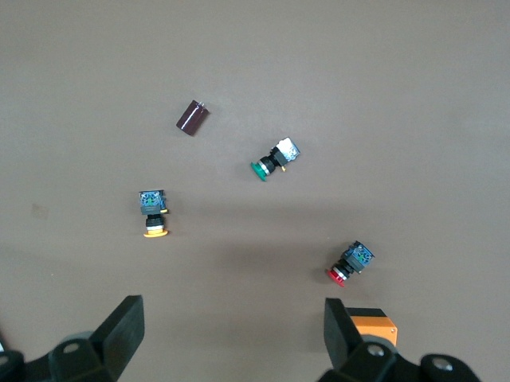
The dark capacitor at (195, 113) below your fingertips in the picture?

No

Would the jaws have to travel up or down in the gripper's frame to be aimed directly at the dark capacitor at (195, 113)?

Up

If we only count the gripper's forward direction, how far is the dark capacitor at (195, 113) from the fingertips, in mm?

352 mm

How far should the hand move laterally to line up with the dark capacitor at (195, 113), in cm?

Left: 8.5 cm

